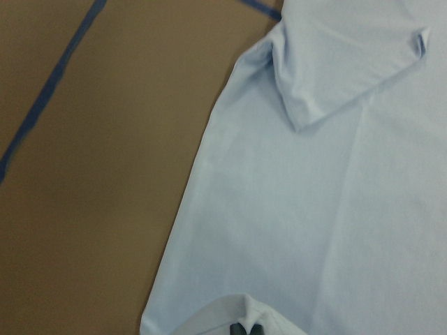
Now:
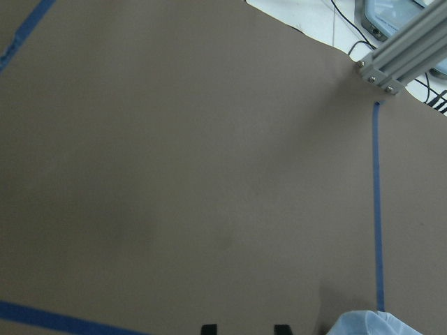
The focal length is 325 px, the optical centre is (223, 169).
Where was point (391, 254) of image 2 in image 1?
out of view
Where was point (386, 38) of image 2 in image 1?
out of view
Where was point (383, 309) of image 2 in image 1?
out of view
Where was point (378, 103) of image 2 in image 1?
out of view
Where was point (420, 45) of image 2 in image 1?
out of view
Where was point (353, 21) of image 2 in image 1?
out of view
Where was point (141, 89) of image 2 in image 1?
out of view
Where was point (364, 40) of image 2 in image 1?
out of view
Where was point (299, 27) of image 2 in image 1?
out of view
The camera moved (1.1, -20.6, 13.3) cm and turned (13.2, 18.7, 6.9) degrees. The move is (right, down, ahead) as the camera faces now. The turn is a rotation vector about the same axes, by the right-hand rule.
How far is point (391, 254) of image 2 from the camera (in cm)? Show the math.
In image 1: out of view, so can't triangulate
Estimated depth ≈ 35.3 cm
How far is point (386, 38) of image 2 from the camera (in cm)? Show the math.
In image 1: out of view, so can't triangulate
Estimated depth ≈ 72.0 cm
